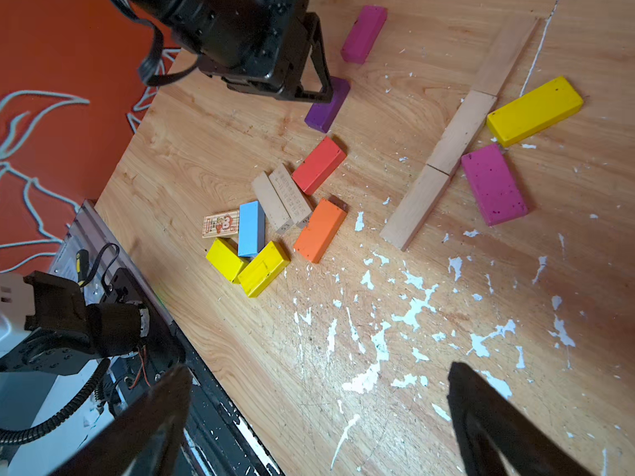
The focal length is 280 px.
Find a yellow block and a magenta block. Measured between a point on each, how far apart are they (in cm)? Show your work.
Yellow block: at (554, 100), depth ~ 22.9 cm
Magenta block: at (499, 199), depth ~ 22.9 cm
Offset across the image ~ 8.8 cm
Depth offset = 22.9 - 22.9 = 0.0 cm
Distance = sqrt(offset across the image**2 + depth offset**2) = sqrt(8.8**2 + 0.0**2) = 8.8 cm
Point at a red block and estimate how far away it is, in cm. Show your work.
Position in the image: (327, 156)
Opposite edges: (299, 187), (337, 145)
Apparent size = sqrt((337 - 299)**2 + (187 - 145)**2) = 57 px
Real size ~ 6.0 cm
Depth = focal length * real size / apparent size = 280 * 6.0 / 57 = 29.5 cm
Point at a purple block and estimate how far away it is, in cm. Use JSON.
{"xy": [321, 114], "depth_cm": 32.9}
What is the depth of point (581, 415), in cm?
18.9
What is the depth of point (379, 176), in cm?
29.3
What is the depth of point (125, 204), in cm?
48.5
